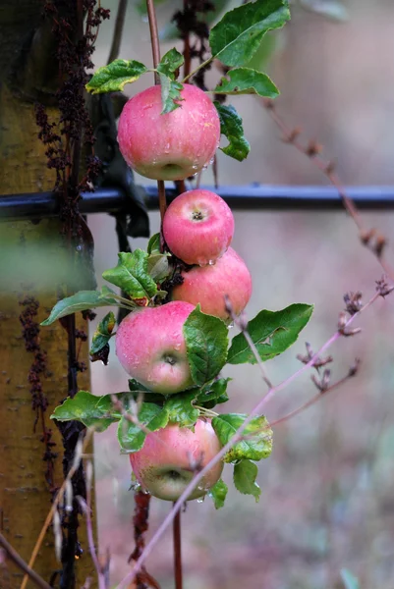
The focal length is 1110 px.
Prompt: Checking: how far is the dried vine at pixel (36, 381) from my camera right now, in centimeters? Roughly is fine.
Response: 87 centimeters.

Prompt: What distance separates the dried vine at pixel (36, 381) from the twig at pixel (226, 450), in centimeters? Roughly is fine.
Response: 22 centimeters.

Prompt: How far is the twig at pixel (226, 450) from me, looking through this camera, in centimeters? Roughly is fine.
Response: 71 centimeters.

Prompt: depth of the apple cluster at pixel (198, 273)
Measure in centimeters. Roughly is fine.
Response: 76 centimeters.

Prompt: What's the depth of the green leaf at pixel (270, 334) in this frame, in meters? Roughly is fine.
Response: 0.77 meters.

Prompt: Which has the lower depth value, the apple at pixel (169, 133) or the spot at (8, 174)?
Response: The apple at pixel (169, 133).

